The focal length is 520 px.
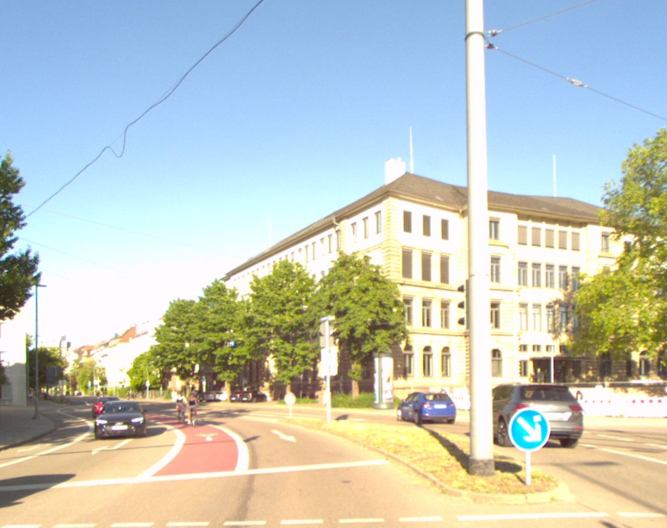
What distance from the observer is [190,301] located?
7897 centimetres

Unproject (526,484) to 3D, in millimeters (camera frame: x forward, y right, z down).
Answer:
(7390, 2899, 3249)

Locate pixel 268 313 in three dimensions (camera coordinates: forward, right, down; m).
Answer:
(49.81, -6.14, 4.64)

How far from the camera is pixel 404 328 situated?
136 ft

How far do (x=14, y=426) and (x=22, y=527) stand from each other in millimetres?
23382

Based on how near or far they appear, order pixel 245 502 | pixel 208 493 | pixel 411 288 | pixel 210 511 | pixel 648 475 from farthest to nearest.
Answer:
pixel 411 288 → pixel 648 475 → pixel 208 493 → pixel 245 502 → pixel 210 511

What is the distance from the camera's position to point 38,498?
8.19 metres

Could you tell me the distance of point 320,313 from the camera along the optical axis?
40.7 metres

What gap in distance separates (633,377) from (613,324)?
89.6ft

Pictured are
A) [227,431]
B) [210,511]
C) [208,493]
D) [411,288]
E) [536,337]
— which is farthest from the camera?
[536,337]

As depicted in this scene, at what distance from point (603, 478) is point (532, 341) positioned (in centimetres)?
4856

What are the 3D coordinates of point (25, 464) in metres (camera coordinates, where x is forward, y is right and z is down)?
(12.87, -8.16, 5.16)

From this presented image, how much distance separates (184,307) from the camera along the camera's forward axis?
258 ft

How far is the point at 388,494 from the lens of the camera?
760 centimetres

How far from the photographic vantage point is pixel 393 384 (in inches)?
1568

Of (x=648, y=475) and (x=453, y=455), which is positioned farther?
(x=453, y=455)

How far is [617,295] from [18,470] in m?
39.9

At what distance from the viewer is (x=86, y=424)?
28050 millimetres

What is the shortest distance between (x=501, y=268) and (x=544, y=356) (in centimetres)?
986

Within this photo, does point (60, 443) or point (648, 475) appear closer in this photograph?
point (648, 475)

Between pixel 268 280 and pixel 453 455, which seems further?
pixel 268 280

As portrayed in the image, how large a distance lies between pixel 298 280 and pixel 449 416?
34.8 meters

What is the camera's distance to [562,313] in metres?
57.0
